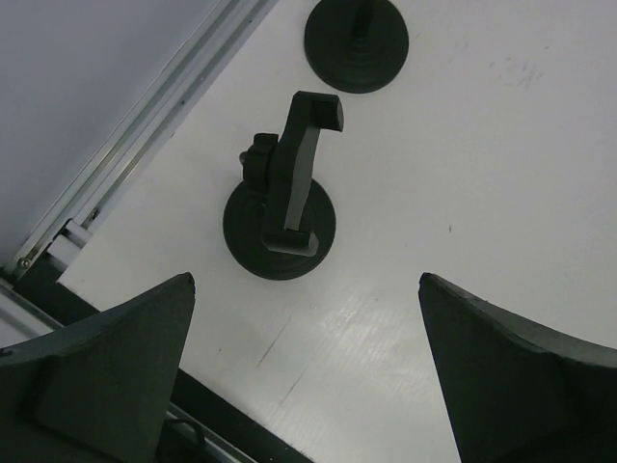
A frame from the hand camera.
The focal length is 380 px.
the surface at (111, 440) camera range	8.8cm
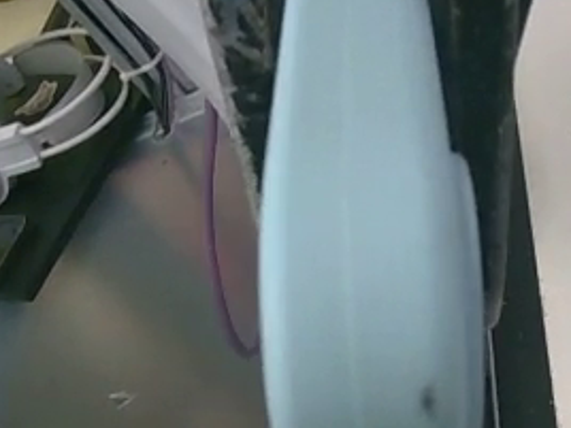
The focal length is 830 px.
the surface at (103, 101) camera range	85.3cm
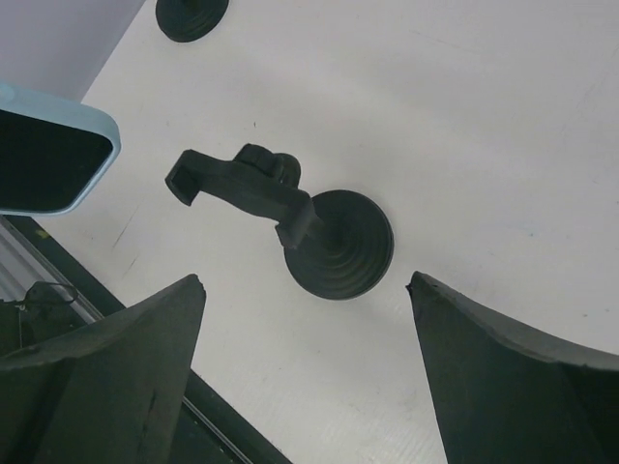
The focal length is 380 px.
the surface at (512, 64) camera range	37.0cm
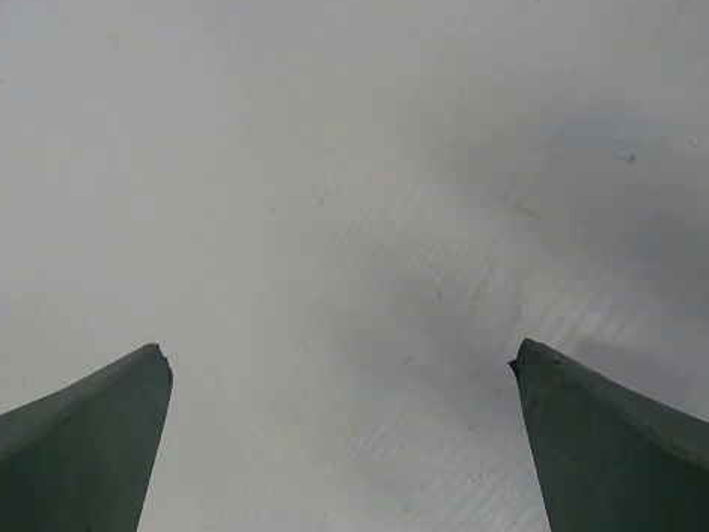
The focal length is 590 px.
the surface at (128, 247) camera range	29.8cm
